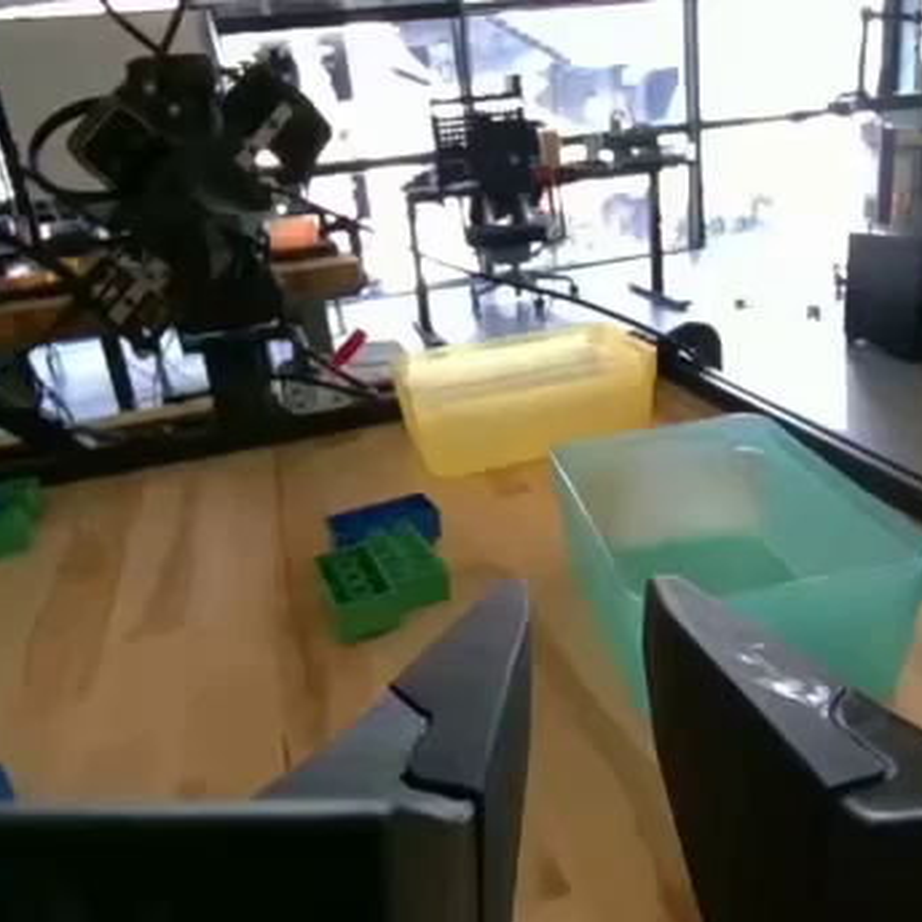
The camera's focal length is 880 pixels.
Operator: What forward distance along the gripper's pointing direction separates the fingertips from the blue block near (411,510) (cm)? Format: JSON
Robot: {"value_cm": 39.3}
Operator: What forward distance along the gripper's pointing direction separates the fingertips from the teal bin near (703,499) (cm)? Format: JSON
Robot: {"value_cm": 36.6}
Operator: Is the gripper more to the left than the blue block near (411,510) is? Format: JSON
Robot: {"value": false}
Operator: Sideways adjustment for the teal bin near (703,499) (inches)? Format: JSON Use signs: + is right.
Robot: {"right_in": 3.6}
